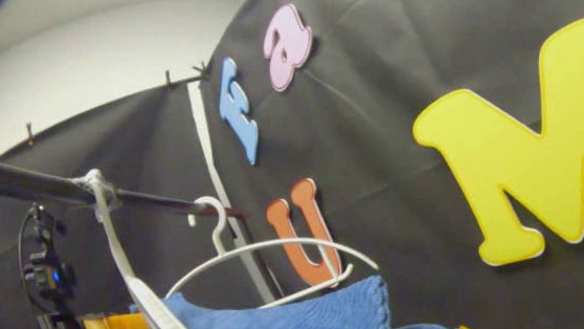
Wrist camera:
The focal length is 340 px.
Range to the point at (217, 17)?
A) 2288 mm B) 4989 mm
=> A)
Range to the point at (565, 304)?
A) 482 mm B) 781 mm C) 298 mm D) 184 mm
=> C)
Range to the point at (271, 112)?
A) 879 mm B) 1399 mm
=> A)
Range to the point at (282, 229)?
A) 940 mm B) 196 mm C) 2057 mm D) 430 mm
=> A)
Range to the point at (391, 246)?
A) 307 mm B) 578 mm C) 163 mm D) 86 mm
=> B)
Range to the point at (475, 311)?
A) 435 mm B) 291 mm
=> A)
